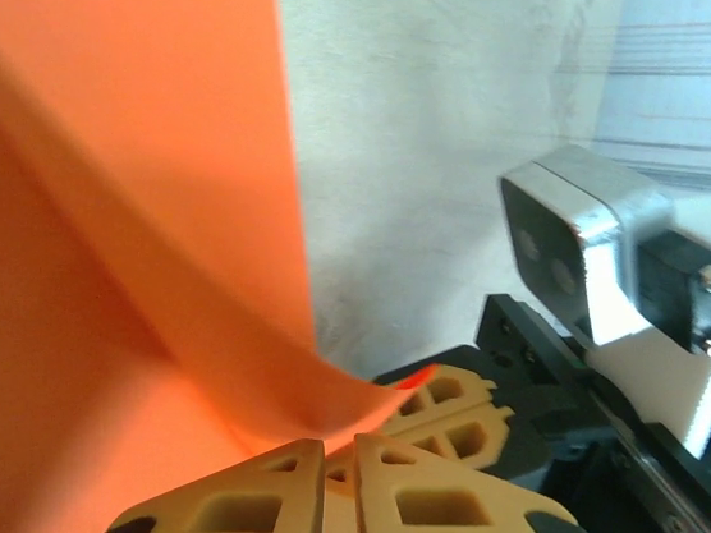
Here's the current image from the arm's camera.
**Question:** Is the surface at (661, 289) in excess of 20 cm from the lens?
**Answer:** no

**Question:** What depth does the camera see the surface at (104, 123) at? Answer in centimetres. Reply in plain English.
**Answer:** The depth of the surface at (104, 123) is 8.0 cm.

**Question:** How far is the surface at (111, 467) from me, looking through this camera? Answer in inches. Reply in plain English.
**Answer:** Relative to the camera, the surface at (111, 467) sits at a depth of 3.7 in.

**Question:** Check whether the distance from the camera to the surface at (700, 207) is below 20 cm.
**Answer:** yes

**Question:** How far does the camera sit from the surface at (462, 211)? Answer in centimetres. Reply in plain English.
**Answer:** The depth of the surface at (462, 211) is 24.0 cm.

